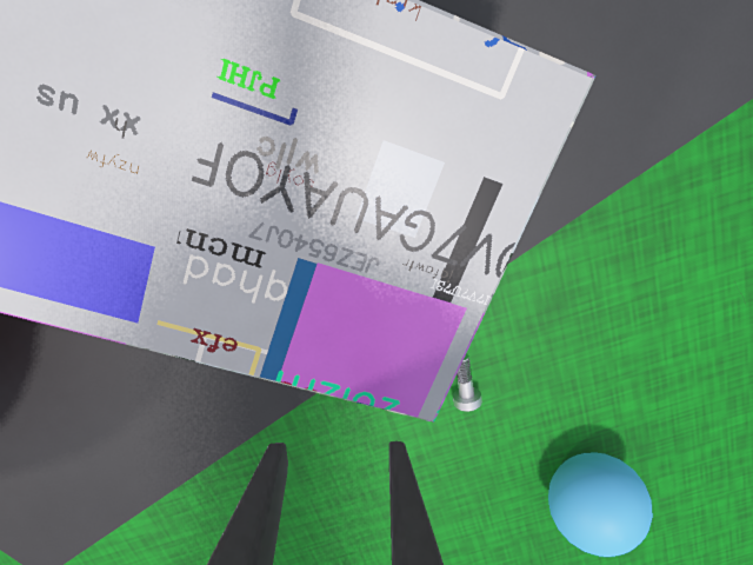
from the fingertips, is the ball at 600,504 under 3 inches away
no
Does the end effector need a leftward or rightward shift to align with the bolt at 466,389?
right
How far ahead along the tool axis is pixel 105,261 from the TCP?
0.3 inches
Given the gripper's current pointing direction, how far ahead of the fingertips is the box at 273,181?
0.5 inches
